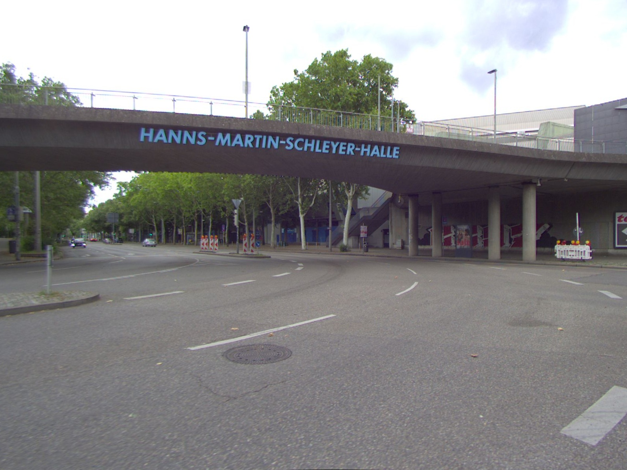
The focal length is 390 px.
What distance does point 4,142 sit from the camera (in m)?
16.6

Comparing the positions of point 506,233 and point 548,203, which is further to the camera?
point 506,233

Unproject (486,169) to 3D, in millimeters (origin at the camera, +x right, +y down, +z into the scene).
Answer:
(10584, -3844, 22969)

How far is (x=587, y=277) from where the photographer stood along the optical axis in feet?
44.9

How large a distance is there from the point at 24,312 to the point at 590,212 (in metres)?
35.0

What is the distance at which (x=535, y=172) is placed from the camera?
77.7 feet

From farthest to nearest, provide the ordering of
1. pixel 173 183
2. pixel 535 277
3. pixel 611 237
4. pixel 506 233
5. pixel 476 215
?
pixel 173 183 → pixel 476 215 → pixel 506 233 → pixel 611 237 → pixel 535 277

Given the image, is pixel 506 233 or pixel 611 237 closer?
pixel 611 237

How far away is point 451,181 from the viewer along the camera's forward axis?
2778cm

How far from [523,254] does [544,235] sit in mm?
9231

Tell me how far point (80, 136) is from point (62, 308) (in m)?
12.0

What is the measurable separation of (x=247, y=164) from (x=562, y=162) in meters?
19.5

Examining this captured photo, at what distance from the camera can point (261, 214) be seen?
62799 millimetres

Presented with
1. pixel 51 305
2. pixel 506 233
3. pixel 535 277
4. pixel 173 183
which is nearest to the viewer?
pixel 51 305

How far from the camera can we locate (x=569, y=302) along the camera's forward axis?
845cm

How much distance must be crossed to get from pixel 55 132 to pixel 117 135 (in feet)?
7.43

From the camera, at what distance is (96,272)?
14.5 meters

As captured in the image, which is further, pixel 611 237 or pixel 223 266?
pixel 611 237

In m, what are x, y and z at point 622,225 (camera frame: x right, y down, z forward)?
(23.79, -0.73, 28.29)

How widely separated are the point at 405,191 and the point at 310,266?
737 inches

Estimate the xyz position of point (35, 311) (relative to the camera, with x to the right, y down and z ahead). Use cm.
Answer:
(-495, 132, 722)

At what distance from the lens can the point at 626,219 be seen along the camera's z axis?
28.2 meters

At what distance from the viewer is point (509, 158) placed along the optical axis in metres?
22.6
